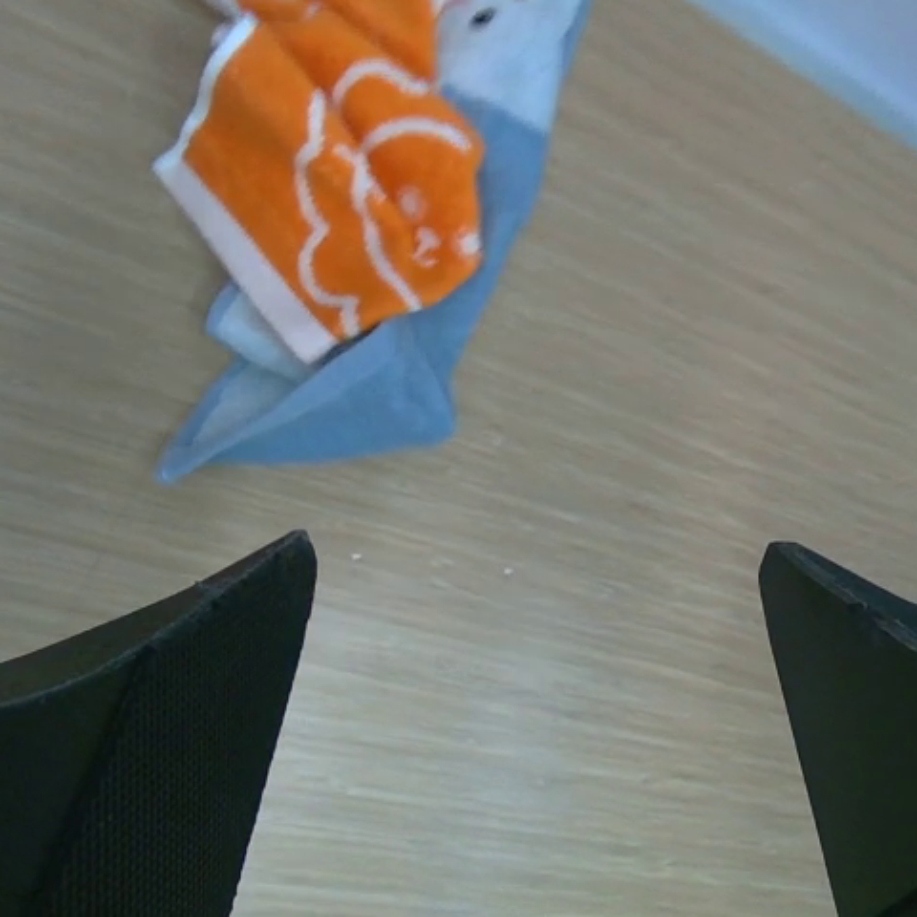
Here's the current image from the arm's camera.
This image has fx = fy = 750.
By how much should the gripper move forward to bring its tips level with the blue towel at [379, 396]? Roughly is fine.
16 centimeters.
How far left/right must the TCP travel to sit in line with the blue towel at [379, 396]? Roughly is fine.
8 centimeters to the left.
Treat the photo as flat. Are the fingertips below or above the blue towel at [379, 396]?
Below.
